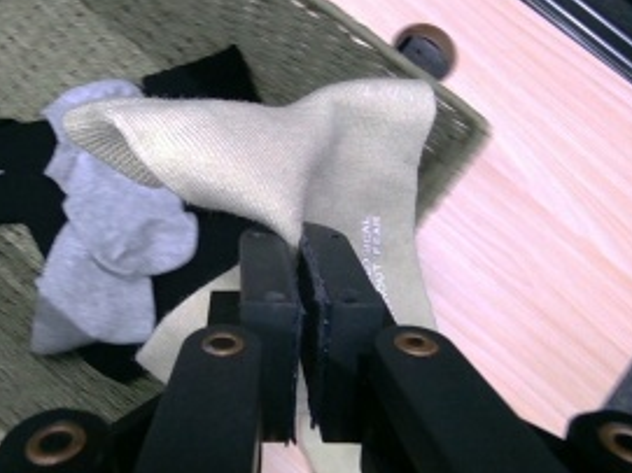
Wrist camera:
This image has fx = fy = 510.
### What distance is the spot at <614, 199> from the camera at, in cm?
Along the camera's viewing axis, the spot at <614, 199> is 40.1 cm out.

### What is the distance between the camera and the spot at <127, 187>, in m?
The spot at <127, 187> appears at a camera distance of 0.306 m.

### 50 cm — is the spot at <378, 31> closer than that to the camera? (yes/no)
yes

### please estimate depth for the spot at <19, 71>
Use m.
Measured from the camera, the spot at <19, 71> is 0.335 m away.

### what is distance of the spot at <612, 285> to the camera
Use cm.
The depth of the spot at <612, 285> is 39.3 cm.

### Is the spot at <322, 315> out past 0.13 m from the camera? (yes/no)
no

